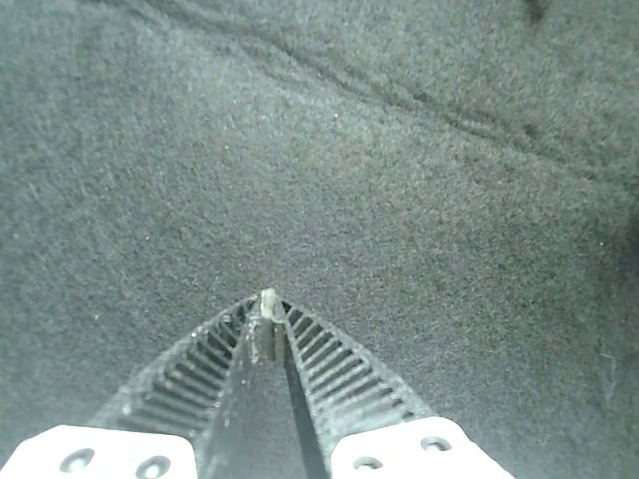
Operator: Estimate how far from the lens point (367, 458) is. (in mm)
Robot: 73 mm
Operator: What's the distance from my viewpoint to point (347, 453), in mm?
Robot: 74 mm
Operator: Which one is more in the foreground, point (227, 351) or point (440, 455)?
Robot: point (440, 455)
Operator: From this vantage point, how far off is point (188, 419), in mm?
Robot: 85 mm
